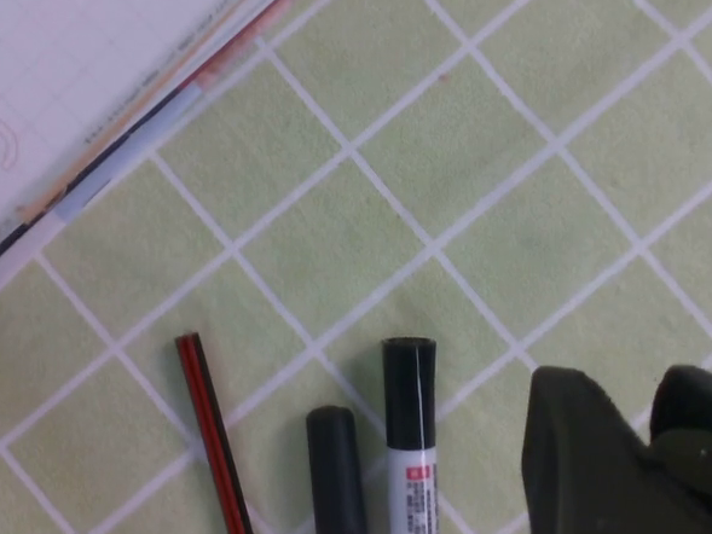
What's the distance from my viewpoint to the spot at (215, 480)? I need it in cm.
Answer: 21.8 centimetres.
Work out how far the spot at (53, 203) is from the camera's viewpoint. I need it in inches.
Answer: 8.7 inches.
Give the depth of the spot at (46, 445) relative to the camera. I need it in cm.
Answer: 22.6 centimetres.
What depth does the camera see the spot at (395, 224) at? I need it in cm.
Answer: 22.4 centimetres.
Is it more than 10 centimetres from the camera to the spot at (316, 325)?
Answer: Yes.
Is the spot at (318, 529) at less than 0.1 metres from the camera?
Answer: No.
